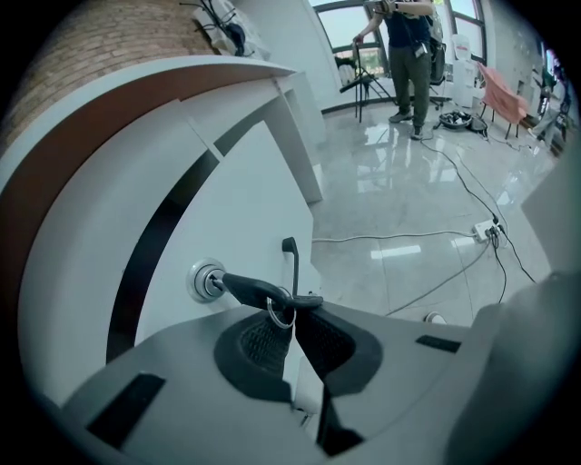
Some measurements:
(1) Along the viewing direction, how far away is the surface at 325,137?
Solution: Estimated at 52.8 inches.
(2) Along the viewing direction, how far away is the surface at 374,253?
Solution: Estimated at 23.1 inches.
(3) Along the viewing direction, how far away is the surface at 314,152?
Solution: Estimated at 37.2 inches.
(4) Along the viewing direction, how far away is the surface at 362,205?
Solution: Estimated at 29.5 inches.
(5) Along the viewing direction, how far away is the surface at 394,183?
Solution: Estimated at 29.1 inches.
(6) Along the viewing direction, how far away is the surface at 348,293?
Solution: Estimated at 21.4 inches.
